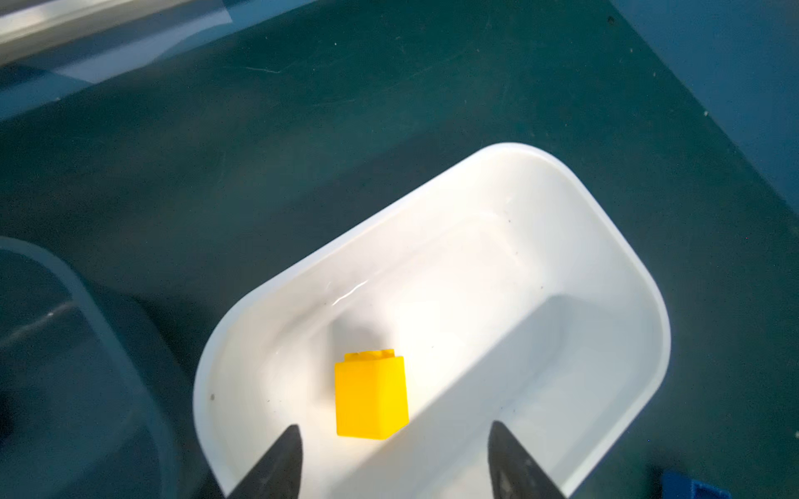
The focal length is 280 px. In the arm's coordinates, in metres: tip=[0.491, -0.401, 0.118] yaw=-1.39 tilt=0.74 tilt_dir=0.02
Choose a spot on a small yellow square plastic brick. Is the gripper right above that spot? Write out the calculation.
Small yellow square plastic brick: pixel (370, 373)
Spot straight below the gripper: (375, 403)
Offset right in the picture ≈ -0.002 m
Offset up in the picture ≈ 0.015 m
Picture right, in the arm's axes = (cos(yaw), sin(yaw)) = (cos(-1.39), sin(-1.39)) = (0.180, -0.984)
Picture up, in the arm's axes = (-sin(yaw), cos(yaw)) = (0.984, 0.180)
Move = offset right · picture right + offset up · picture up = -0.002 · (0.180, -0.984) + 0.015 · (0.984, 0.180) = (0.014, 0.005) m
Goal = tip + move = (0.491, -0.401) + (0.014, 0.005) = (0.505, -0.396) m
Distance to move = √(0.014² + 0.005²) = 0.015 m
Lined up (within 0.02 m)? 0.015 < 0.02, so yes
